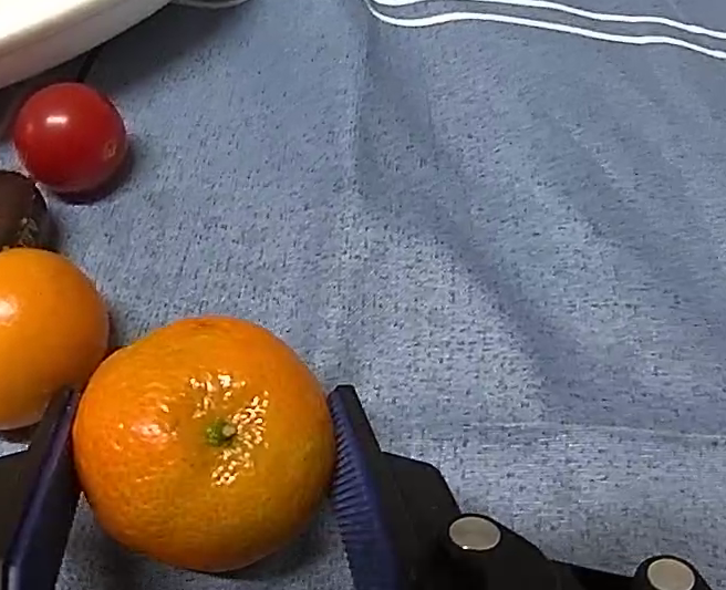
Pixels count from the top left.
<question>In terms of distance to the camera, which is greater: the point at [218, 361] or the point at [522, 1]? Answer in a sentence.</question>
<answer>The point at [522, 1] lies farther out.</answer>
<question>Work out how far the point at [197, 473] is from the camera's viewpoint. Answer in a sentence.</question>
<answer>It's about 3.8 in away.</answer>
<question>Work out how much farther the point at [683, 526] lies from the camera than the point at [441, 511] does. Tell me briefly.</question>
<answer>About 1.3 in.</answer>
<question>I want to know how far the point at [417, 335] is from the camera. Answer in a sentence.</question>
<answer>Its depth is about 5.8 in.</answer>
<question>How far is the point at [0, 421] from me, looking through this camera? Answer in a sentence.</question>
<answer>The depth is 4.7 in.</answer>
